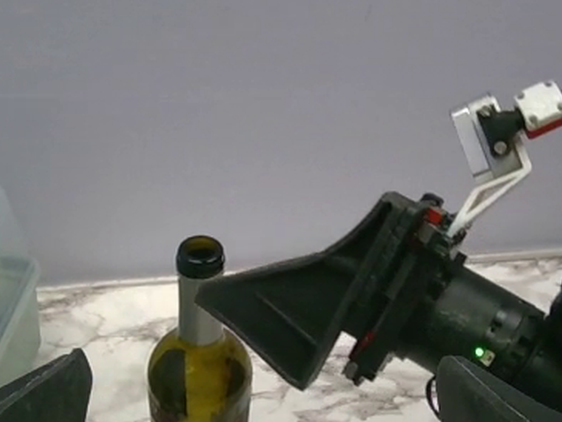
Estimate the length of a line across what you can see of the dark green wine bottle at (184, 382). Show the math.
True size ≈ 7.0 cm
Edge pixels: (148, 382), (250, 382)
Apparent size = 250 - 148 = 102 px
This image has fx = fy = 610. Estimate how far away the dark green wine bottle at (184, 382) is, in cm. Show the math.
Distance = focal length × true size / apparent size = 610 × 7.0 / 102 = 41.9 cm
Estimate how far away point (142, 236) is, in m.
0.721
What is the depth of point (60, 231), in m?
0.693
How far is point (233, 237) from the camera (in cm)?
75.4
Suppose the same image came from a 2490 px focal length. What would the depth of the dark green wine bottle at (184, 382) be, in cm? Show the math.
Distance = focal length × true size / apparent size = 2490 × 7.0 / 102 = 170.9 cm
